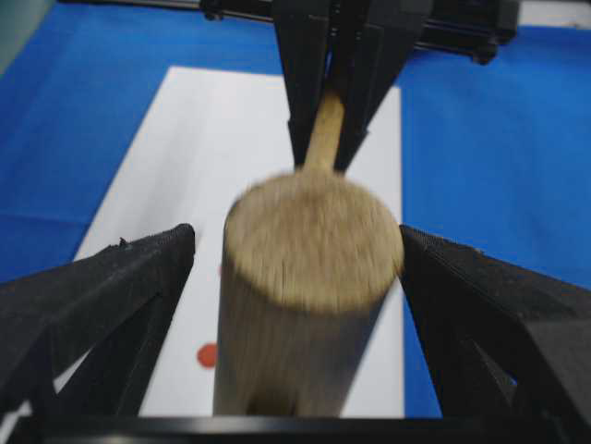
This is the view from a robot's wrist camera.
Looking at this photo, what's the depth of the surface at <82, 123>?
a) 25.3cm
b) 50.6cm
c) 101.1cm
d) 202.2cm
b
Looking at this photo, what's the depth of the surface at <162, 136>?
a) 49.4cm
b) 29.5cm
a
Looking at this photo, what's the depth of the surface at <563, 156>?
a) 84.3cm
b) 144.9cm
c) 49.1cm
c
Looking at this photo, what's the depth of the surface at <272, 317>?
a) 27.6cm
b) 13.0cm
b
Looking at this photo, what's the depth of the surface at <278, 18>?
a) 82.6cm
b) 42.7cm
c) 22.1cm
c
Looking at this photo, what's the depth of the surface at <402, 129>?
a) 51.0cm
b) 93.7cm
a
